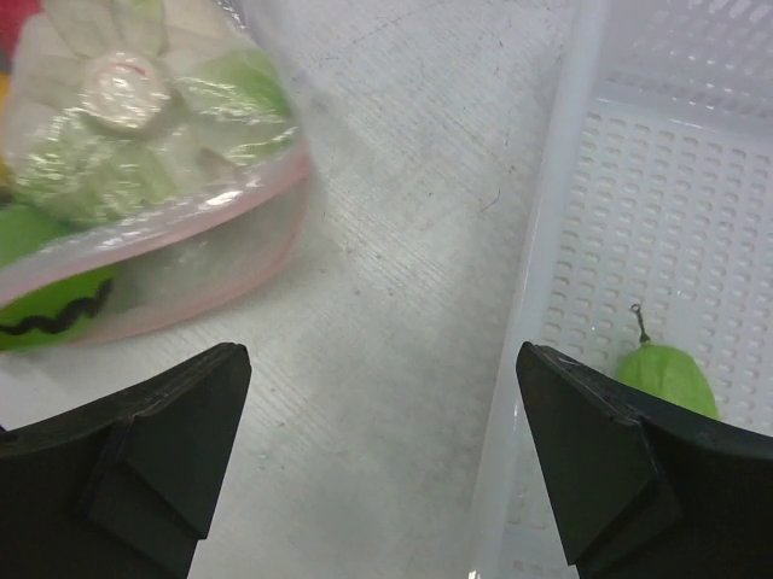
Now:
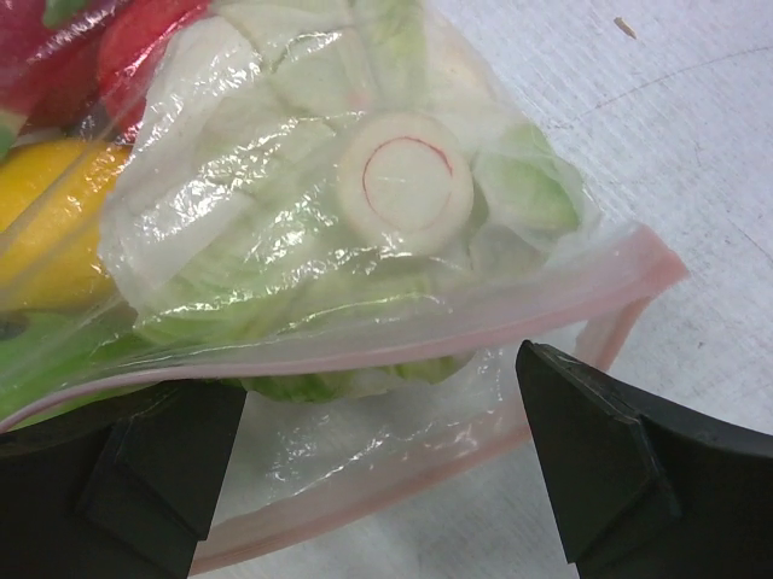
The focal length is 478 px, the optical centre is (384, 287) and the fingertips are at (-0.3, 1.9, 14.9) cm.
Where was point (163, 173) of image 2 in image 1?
[20, 99]
